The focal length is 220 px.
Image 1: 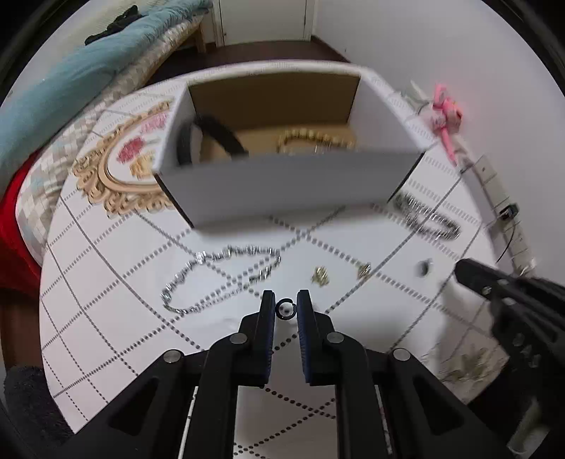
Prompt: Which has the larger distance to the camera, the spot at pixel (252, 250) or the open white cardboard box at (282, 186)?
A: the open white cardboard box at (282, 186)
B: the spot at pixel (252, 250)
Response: B

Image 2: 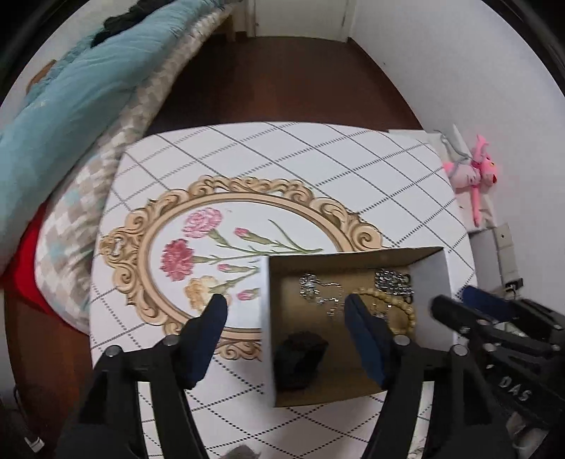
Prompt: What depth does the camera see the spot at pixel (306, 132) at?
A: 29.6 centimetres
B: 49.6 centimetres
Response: A

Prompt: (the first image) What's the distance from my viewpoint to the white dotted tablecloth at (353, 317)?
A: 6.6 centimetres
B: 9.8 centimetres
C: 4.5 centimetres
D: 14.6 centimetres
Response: D

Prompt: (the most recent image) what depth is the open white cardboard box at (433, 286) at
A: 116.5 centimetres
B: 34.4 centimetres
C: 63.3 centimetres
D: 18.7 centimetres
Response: D

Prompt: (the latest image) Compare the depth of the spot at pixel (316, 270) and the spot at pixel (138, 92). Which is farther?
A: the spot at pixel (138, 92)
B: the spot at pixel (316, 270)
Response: A

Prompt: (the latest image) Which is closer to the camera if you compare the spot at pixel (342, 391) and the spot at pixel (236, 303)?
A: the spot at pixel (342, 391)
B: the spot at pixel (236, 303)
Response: A

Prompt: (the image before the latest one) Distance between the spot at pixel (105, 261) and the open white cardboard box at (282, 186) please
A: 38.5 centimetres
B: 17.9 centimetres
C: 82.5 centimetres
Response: B

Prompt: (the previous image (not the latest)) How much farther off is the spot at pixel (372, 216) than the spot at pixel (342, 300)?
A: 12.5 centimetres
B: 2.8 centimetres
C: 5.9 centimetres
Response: B

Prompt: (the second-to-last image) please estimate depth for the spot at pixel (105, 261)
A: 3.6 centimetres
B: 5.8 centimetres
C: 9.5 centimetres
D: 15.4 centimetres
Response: D

